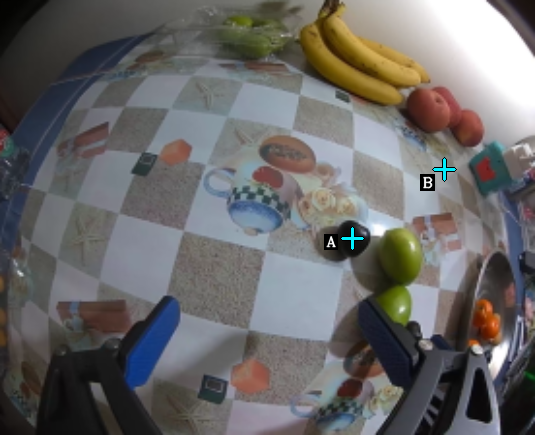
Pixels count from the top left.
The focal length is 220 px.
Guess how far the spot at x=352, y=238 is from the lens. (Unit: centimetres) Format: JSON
{"answer_cm": 15.7}
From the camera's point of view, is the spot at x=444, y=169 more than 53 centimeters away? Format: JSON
{"answer": false}
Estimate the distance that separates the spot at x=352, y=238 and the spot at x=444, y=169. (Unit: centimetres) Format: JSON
{"answer_cm": 23.3}
